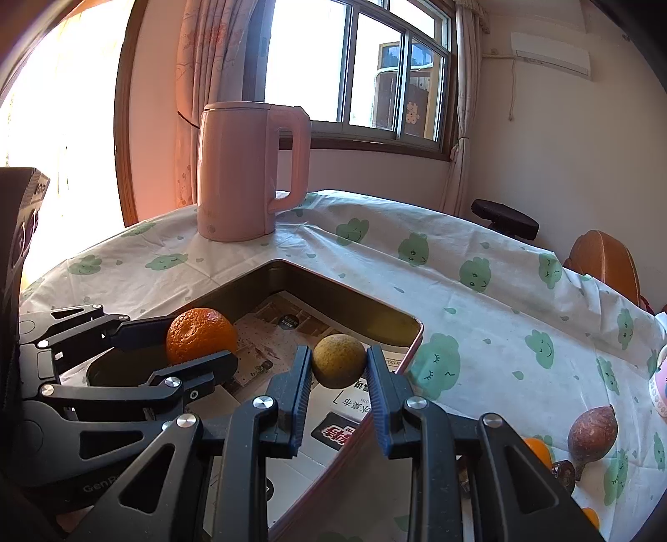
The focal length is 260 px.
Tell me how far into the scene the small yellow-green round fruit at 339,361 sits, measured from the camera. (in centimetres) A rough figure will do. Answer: 11 centimetres.
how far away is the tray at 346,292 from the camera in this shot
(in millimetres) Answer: 206 millimetres.
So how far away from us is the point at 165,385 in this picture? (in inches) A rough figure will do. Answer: 3 inches.
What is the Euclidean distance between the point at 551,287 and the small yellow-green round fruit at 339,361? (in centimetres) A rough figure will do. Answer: 33 centimetres.
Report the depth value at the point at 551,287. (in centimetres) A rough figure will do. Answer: 26 centimetres.
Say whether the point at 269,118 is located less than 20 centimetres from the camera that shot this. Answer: No.
